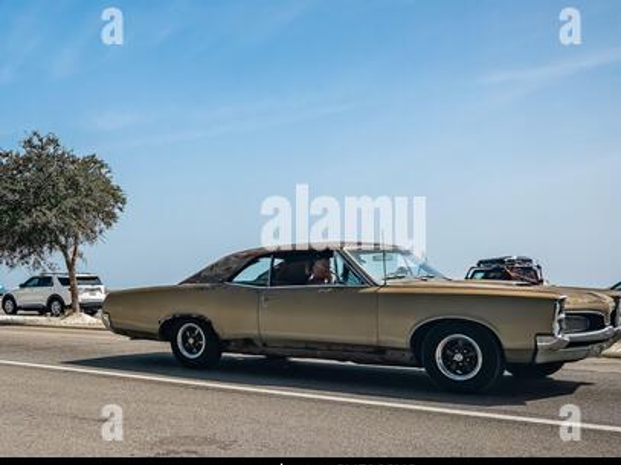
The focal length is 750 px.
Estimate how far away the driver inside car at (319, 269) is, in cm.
907.0
